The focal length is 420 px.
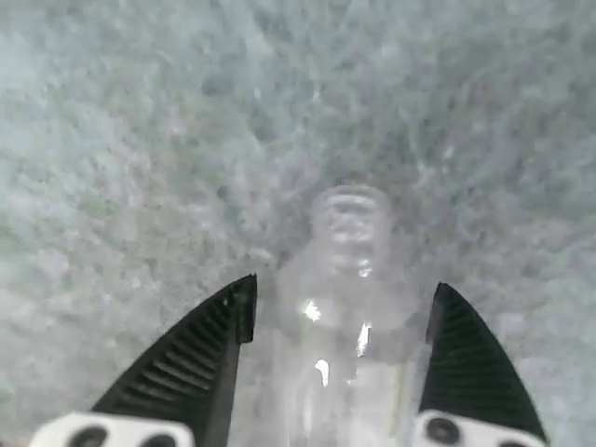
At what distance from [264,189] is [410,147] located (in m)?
0.044

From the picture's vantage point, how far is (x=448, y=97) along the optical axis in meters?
0.109

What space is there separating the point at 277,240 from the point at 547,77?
8.6 centimetres

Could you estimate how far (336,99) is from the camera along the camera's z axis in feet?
0.365

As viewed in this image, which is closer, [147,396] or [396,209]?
[147,396]

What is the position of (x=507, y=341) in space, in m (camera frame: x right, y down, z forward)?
(0.068, 0.040, 0.143)

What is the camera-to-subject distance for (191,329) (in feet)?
0.347

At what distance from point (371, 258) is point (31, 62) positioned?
11.1 centimetres

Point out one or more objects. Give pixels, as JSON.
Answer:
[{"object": "clear uncapped plastic bottle", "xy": [347, 326]}]

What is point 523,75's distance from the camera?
0.106 m

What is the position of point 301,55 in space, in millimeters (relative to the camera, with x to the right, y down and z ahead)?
(-1, -43, 107)

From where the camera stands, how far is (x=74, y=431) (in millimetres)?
72

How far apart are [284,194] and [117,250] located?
0.202ft

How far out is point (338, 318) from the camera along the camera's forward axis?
0.440 feet

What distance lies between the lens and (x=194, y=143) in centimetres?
12.1

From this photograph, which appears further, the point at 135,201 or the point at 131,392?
the point at 135,201

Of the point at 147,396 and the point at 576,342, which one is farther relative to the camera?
the point at 576,342

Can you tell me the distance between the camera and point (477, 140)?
0.372 ft
